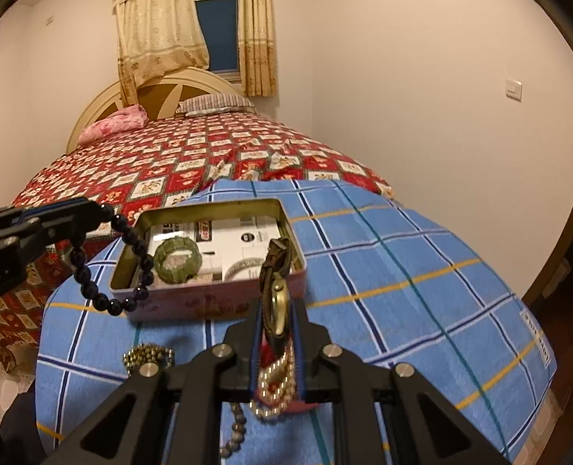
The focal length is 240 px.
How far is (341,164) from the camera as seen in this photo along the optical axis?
62.0 cm

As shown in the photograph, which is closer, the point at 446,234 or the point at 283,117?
the point at 446,234

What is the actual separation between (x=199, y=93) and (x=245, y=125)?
114.0 centimetres

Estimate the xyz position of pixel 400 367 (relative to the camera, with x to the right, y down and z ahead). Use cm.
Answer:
(3.9, 4.4, 6.3)

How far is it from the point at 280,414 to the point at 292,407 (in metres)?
0.012

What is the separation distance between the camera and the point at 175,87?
1707 millimetres

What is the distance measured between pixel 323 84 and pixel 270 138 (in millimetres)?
1616

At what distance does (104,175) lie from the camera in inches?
24.19

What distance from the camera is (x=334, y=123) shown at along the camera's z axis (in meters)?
2.001

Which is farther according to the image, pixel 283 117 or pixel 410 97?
pixel 283 117

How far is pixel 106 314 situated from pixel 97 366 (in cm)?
6.7

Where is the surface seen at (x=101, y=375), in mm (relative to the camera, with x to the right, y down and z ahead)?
(-170, 131, 139)

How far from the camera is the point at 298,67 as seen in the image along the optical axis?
2.041 metres

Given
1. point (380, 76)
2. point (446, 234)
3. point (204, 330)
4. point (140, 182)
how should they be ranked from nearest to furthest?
point (204, 330), point (446, 234), point (140, 182), point (380, 76)

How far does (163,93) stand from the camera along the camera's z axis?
1.693 meters

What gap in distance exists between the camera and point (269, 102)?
2.182 m

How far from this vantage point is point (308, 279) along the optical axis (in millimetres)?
267

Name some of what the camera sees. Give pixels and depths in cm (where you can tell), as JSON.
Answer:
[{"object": "open tin", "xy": [219, 302], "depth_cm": 21.0}, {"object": "brass pendant", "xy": [277, 290], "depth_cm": 10.8}, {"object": "blue plaid bench", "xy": [417, 260], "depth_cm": 28.2}, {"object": "green bangle", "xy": [178, 260]}]
